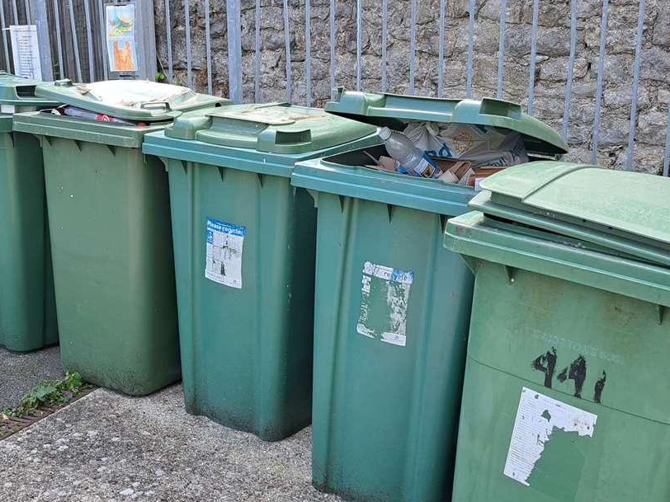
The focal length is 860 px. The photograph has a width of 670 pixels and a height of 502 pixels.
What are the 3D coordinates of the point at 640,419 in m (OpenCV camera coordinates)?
(0.71, 0.40, 2.08)

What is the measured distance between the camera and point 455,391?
109 inches

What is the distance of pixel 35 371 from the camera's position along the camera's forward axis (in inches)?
161

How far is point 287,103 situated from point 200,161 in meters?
0.91

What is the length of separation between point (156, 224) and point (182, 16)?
4.52 m

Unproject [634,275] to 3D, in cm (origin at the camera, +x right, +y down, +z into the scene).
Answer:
(67, 6, 202)

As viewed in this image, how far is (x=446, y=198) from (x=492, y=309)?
19.3 inches

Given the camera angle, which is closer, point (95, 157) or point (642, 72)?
point (95, 157)

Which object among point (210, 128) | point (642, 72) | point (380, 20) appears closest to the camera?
point (210, 128)

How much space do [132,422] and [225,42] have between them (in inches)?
186

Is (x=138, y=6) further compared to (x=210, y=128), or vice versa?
(x=138, y=6)

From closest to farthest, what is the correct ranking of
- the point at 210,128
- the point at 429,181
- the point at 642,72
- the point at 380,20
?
the point at 429,181
the point at 210,128
the point at 642,72
the point at 380,20

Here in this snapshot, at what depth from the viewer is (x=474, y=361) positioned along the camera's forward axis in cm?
233

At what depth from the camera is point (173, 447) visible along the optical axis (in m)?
3.41

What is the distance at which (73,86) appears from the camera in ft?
13.1

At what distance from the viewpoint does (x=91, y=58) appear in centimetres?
631

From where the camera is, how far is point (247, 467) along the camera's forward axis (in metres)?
3.29

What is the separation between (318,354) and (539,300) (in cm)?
105

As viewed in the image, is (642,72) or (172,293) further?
(642,72)

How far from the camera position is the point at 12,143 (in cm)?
392

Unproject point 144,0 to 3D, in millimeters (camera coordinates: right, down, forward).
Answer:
(-1529, -2010, 6892)

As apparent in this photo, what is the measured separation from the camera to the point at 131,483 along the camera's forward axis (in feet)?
10.3

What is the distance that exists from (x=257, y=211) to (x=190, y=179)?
0.34 meters
